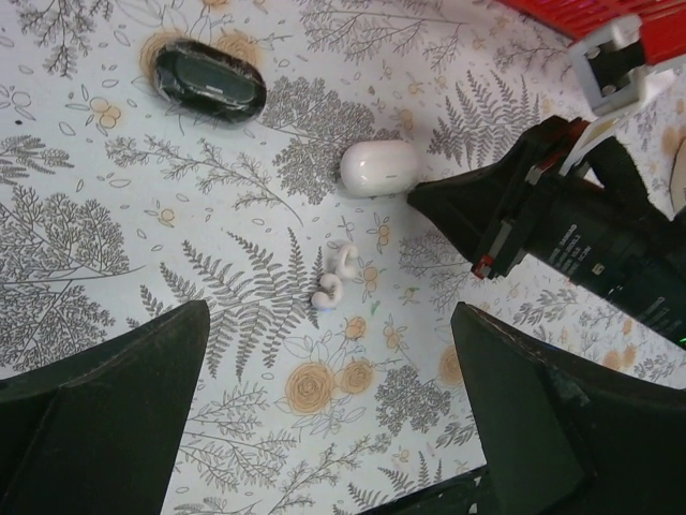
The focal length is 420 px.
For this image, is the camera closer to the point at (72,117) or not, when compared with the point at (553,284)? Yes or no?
Yes
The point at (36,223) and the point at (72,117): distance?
Roughly 63 mm.
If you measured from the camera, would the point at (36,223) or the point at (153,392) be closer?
the point at (153,392)
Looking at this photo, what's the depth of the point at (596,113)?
Around 210 mm.
